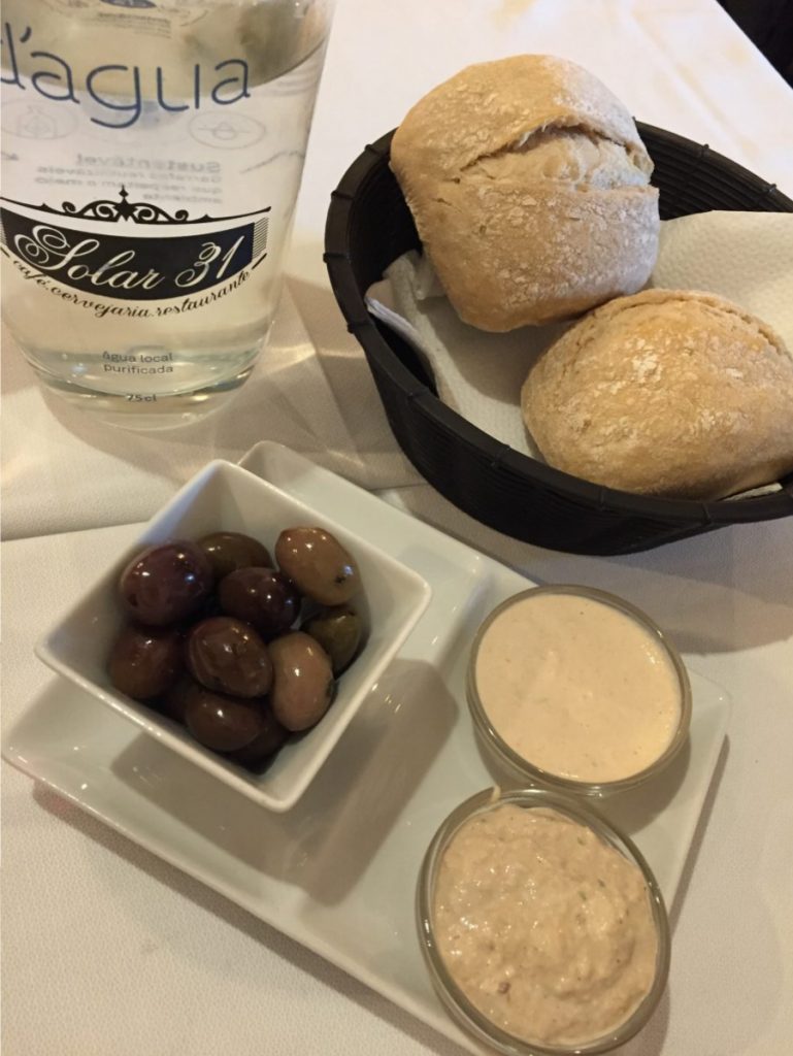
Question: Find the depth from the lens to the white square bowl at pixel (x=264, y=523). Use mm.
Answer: Roughly 343mm.

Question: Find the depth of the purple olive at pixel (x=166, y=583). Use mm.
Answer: Roughly 309mm.

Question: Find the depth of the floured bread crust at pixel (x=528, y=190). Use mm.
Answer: Roughly 359mm.

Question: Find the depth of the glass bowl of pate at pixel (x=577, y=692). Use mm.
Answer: Roughly 357mm.

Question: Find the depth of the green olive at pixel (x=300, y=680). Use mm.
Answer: Roughly 310mm.

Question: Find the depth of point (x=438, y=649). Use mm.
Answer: Roughly 360mm.

